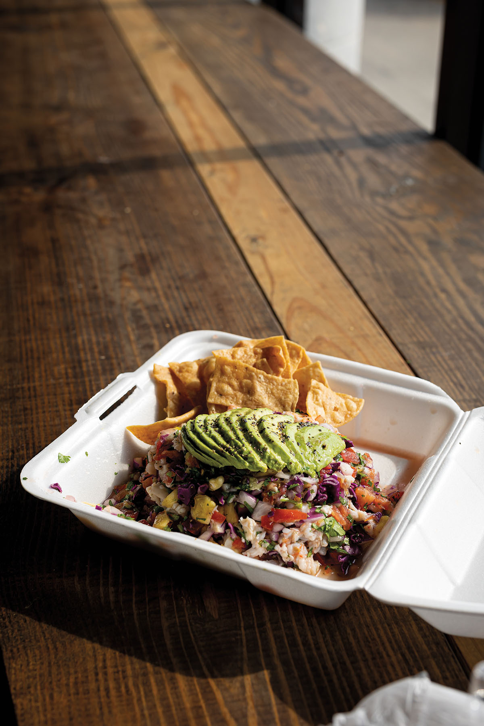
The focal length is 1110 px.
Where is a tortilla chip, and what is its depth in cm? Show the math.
Position in the image: (250, 387)
Opposite edges: (212, 379), (297, 397)
Size in pixels = sqrt((297 - 212)^2 + (397 - 379)^2) = 87 px
Physical size ≈ 6.2 cm
Distance = focal length * physical size / size in pixels = 1110 * 6.2 / 87 = 79.1 cm
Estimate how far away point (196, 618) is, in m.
0.70
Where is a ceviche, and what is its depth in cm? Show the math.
Position in the image: (257, 462)
Opposite edges: (133, 425), (386, 521)
Size in pixels = sqrt((386 - 133)^2 + (521 - 425)^2) = 271 px
Physical size ≈ 17.3 cm
Distance = focal length * physical size / size in pixels = 1110 * 17.3 / 271 = 70.9 cm
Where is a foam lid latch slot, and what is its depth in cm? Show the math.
Position in the image: (109, 398)
Opposite edges: (78, 420), (134, 379)
Size in pixels = sqrt((134 - 78)^2 + (420 - 379)^2) = 69 px
Physical size ≈ 5.0 cm
Distance = focal length * physical size / size in pixels = 1110 * 5.0 / 69 = 80.4 cm
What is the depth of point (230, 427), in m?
0.70
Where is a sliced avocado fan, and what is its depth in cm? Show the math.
Position in the image: (259, 441)
Opposite edges: (181, 434), (343, 449)
Size in pixels = sqrt((343 - 181)^2 + (449 - 434)^2) = 163 px
Physical size ≈ 10.2 cm
Distance = focal length * physical size / size in pixels = 1110 * 10.2 / 163 = 69.5 cm
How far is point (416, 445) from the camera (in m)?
0.79
